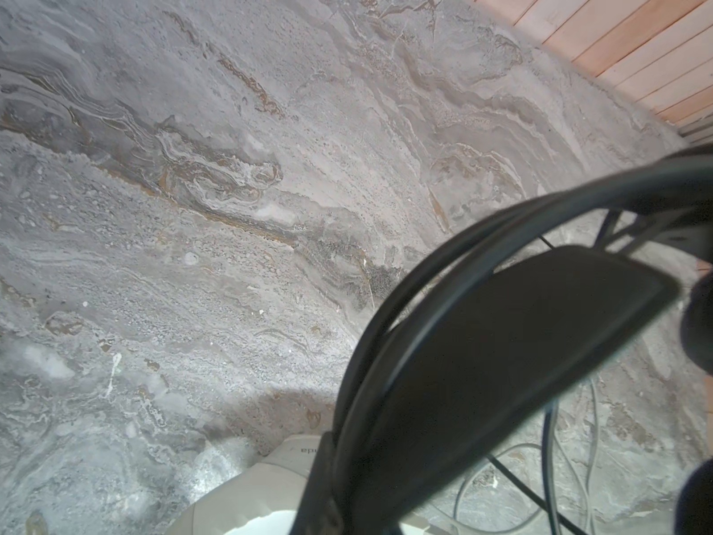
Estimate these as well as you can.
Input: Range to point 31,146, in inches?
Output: 8.2 inches.
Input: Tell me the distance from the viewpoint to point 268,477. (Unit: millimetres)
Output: 194 millimetres.
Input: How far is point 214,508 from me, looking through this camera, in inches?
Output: 7.0 inches.
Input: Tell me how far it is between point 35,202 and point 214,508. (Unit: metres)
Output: 0.234 metres.
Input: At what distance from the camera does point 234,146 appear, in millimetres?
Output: 268 millimetres.
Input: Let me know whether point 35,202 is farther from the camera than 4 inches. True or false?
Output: True.
